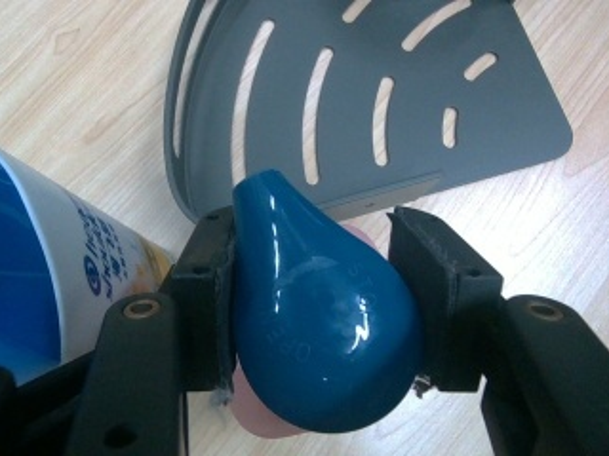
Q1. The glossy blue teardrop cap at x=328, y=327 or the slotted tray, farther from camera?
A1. The slotted tray.

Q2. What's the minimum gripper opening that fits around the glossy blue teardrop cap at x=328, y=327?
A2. 1.5 inches.

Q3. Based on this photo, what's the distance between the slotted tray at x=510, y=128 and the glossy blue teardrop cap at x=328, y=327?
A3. 8.3 inches.

